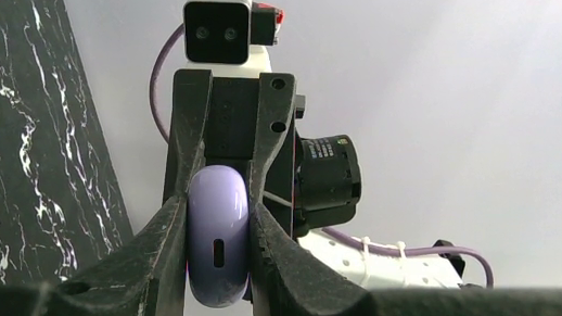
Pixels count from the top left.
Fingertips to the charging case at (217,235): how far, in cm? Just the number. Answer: 1.9
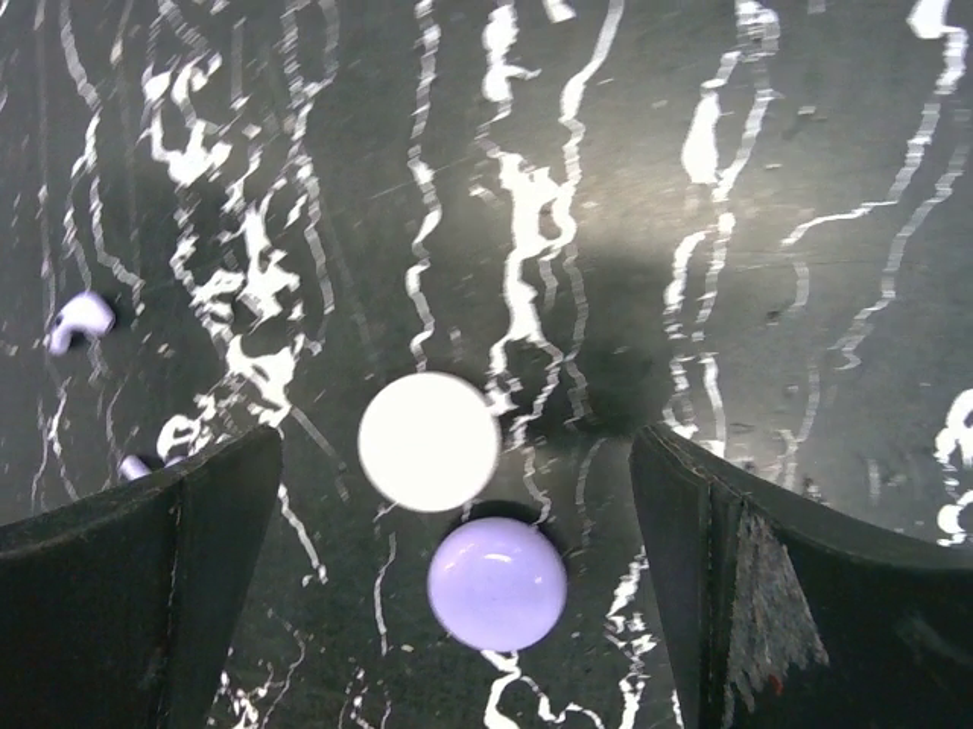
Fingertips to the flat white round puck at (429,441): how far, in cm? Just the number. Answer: 5.9
